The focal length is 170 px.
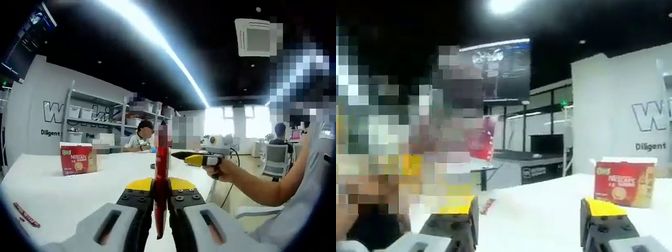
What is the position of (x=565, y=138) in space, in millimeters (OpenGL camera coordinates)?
(976, -203, -2625)

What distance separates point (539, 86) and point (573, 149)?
211.8cm

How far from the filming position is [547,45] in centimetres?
268.4

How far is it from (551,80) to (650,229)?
155.48 inches

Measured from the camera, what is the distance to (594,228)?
62 millimetres

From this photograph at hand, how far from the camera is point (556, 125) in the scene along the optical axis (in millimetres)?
4044

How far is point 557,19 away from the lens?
202.8 cm

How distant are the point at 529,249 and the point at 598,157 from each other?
2566 millimetres

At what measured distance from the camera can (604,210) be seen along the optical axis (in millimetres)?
76

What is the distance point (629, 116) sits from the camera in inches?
87.76

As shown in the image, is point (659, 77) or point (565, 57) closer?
point (659, 77)

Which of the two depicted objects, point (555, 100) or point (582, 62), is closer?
point (582, 62)

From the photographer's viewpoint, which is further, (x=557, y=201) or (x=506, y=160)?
(x=506, y=160)

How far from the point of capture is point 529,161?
2.45 metres

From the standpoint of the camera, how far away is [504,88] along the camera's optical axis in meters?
0.82

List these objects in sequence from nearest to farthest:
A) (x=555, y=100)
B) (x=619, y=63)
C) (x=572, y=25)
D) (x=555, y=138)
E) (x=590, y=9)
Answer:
1. (x=590, y=9)
2. (x=572, y=25)
3. (x=619, y=63)
4. (x=555, y=138)
5. (x=555, y=100)

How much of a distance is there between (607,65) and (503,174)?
8.460 feet

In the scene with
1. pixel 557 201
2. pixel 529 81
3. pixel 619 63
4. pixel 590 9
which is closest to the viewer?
pixel 557 201

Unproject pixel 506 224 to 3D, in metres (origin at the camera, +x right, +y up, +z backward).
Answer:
(-0.001, -0.285, -0.442)

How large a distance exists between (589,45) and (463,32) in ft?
7.07

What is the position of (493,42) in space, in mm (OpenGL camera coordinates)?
(-67, 450, -863)

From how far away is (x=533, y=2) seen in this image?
180.5 centimetres

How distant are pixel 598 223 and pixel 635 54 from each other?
325.9cm
